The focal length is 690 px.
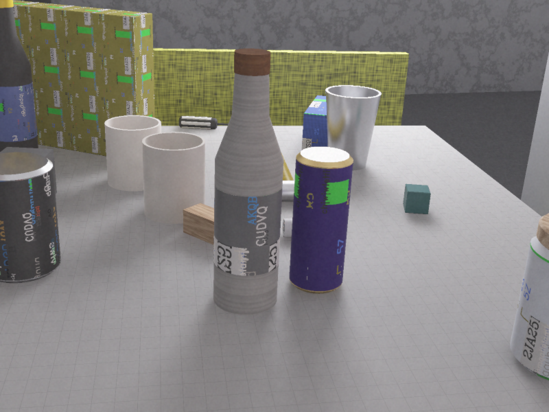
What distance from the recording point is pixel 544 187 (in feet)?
4.18

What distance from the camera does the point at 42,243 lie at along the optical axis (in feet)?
2.16

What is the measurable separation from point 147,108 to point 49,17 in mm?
184

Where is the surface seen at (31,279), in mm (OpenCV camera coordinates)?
(-233, 71, 663)

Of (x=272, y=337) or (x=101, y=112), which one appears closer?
(x=272, y=337)

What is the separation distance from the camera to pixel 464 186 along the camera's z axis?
0.97 meters

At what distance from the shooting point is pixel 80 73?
0.99 metres

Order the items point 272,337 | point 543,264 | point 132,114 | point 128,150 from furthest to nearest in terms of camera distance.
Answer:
point 132,114 > point 128,150 > point 272,337 > point 543,264

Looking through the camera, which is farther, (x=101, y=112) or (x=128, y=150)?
(x=101, y=112)

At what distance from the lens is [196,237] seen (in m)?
0.77

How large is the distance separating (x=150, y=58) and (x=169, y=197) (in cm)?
28.4

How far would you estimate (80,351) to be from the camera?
563 millimetres

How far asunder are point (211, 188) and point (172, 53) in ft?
1.54

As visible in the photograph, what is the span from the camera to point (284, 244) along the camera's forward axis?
2.512 ft

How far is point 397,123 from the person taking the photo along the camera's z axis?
4.640 feet

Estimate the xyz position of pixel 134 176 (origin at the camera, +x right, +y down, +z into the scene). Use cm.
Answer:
(-18.0, -3.8, 88.8)

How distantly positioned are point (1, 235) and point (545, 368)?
48.6cm

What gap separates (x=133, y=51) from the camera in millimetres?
943

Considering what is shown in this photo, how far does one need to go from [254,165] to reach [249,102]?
0.171 feet

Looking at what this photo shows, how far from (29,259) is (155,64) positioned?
714mm

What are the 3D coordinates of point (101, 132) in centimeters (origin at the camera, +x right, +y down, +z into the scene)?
(-25.3, -10.7, 100.8)

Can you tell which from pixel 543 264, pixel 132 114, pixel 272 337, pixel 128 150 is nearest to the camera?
pixel 543 264

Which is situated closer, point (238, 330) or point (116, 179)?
point (238, 330)
